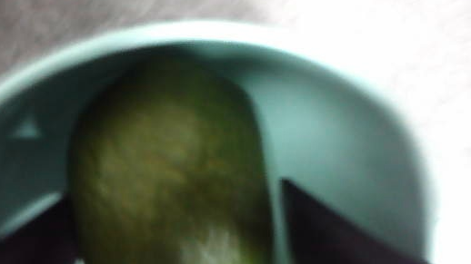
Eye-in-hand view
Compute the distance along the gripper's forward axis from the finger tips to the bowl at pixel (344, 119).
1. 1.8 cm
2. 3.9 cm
2
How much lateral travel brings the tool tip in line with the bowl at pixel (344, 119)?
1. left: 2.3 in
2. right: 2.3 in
2
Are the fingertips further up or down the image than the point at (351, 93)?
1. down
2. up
1
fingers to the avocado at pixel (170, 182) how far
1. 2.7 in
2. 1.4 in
2
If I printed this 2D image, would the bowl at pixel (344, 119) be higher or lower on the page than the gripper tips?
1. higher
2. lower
1
